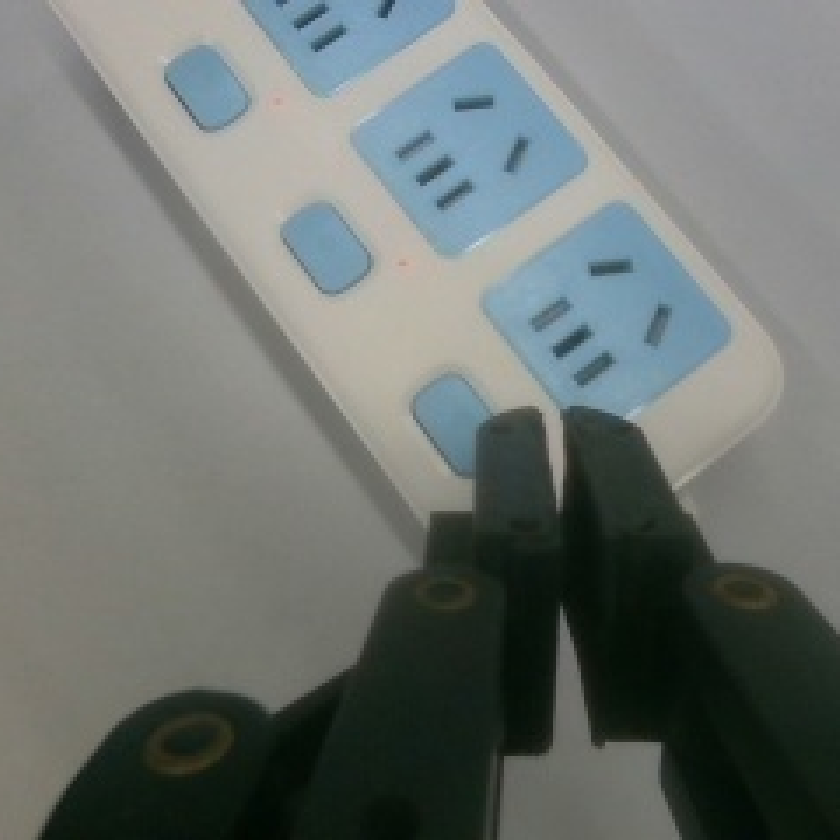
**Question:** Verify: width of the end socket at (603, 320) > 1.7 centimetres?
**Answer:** yes

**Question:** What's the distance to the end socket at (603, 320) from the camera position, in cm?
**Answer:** roughly 13.9 centimetres

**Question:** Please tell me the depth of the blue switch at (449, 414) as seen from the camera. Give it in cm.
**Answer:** roughly 13.6 centimetres

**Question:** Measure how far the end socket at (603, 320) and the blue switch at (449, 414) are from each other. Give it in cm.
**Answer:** roughly 3.3 centimetres

